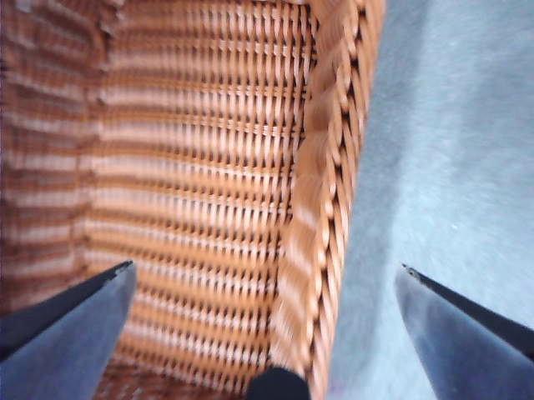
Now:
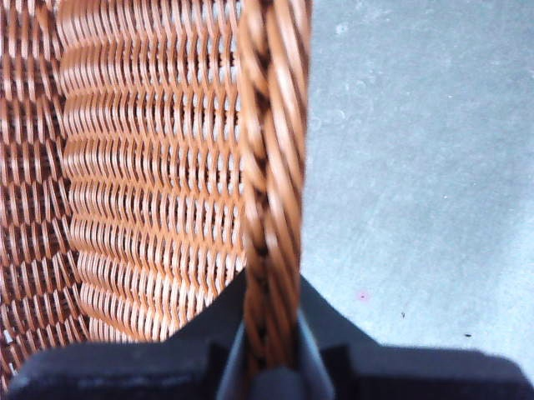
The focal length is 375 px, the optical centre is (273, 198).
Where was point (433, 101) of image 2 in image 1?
[425, 53]
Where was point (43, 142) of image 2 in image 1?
out of view
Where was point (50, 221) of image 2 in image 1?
out of view
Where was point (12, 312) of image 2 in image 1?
out of view
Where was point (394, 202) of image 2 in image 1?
[369, 236]
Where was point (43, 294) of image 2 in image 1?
out of view
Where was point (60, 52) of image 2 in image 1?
out of view
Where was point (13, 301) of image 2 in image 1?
out of view
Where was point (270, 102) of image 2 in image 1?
moved
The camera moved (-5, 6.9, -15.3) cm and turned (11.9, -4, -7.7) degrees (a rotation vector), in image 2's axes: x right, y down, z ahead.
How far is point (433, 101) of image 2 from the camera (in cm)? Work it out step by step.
Same point in image 1: (425, 53)
Lens distortion: small
Corrected for the turn = (425, 53) rotated by (-11.9, 4, 7.7) degrees = (460, 156)
Disparity in y = 156 - 101 = 55 px
Pixels from centre = 156 - 198 = -42 px
Depth = (focal length · move down - pixels from centre · move ahead) / disparity = (375 · 6.9 - (-42) · (-15.3)) / 55 = (2587.5 - 642.6) / 55 = 1944.9 / 55 = 35.4 cm
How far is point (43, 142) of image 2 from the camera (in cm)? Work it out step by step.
Same point in image 1: out of view, so can't triangulate
Depth by eye ≈ 23.2 cm
